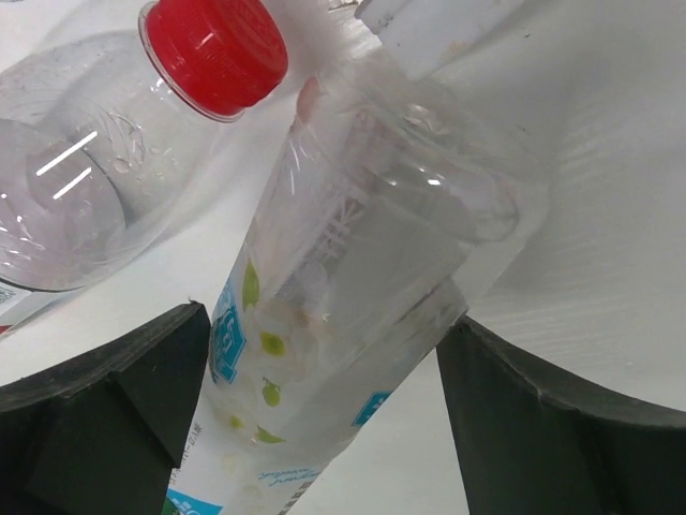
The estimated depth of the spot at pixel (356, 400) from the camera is 0.127 m.
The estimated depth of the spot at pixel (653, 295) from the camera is 0.151 m.
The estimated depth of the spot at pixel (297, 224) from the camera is 0.111 m.
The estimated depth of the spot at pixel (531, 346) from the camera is 0.172 m.
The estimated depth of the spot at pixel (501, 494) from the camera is 0.089 m.
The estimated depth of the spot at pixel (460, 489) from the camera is 0.223 m.
